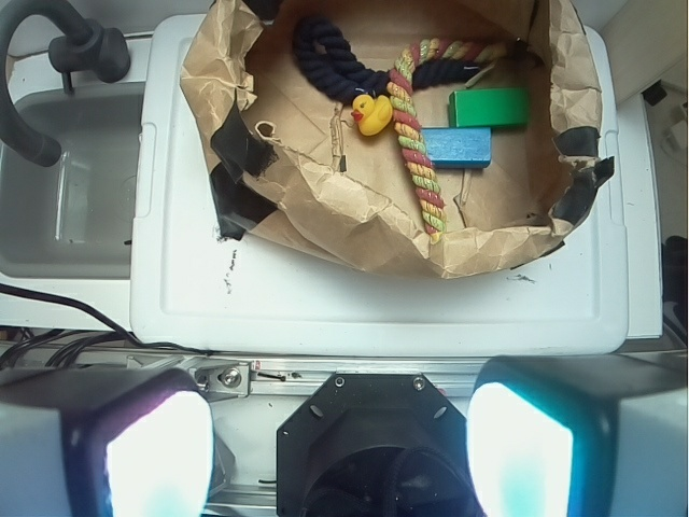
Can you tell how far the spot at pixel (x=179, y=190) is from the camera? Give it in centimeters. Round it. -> Maybe 31 cm.
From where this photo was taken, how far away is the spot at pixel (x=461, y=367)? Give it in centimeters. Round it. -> Close to 29 cm.
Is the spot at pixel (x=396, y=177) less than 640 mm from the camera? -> Yes.
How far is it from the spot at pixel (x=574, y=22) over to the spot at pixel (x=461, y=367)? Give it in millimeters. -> approx 262 mm
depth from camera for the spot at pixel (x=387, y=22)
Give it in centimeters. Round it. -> Somewhere near 29 cm.
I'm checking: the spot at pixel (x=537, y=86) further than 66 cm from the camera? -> No.
